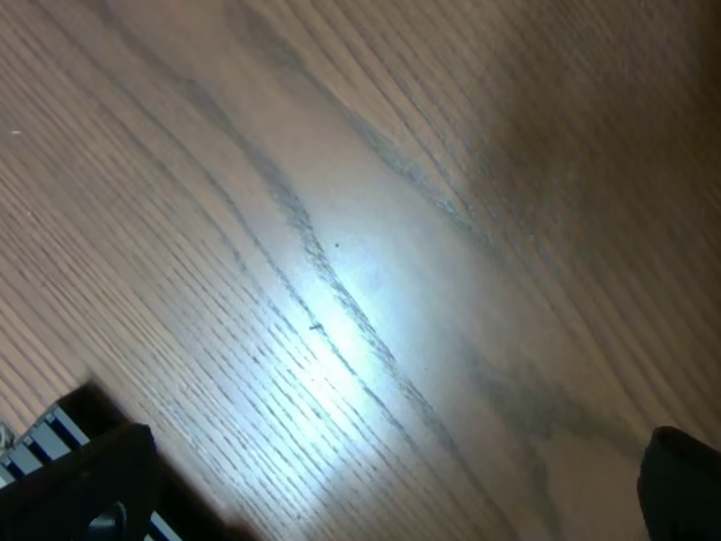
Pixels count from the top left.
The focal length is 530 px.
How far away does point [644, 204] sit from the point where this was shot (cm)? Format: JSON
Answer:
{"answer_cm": 20.4}
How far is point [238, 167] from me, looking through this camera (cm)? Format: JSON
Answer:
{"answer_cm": 23.9}
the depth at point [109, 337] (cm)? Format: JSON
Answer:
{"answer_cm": 27.1}
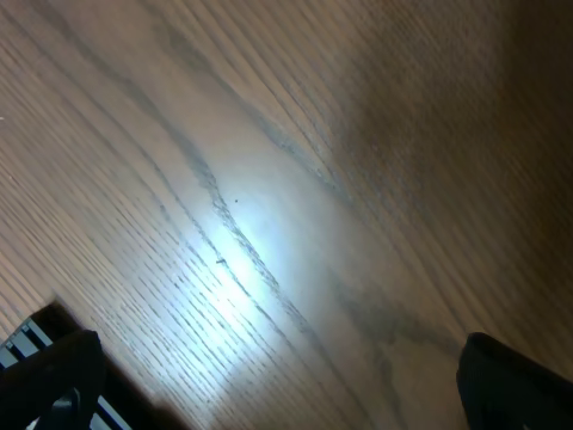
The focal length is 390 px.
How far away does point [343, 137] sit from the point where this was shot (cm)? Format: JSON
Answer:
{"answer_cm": 21.9}
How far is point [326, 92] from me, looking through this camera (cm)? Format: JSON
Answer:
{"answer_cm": 21.6}
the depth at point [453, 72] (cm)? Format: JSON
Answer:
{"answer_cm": 20.6}
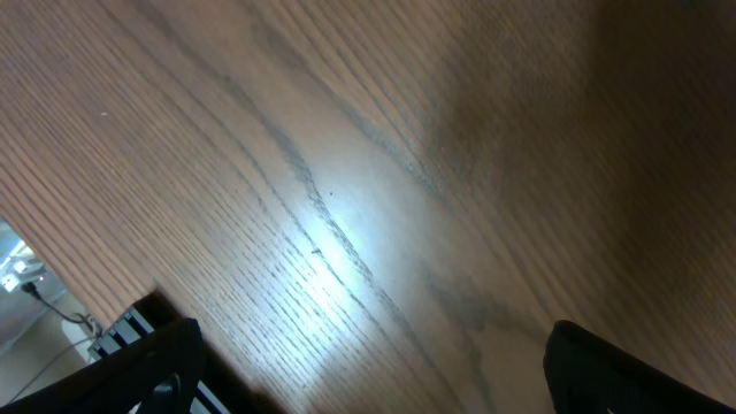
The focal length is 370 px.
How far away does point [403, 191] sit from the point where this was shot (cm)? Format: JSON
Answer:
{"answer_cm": 22.7}
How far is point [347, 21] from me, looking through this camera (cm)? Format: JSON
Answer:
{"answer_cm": 21.5}
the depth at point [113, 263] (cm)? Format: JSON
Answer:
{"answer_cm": 27.1}
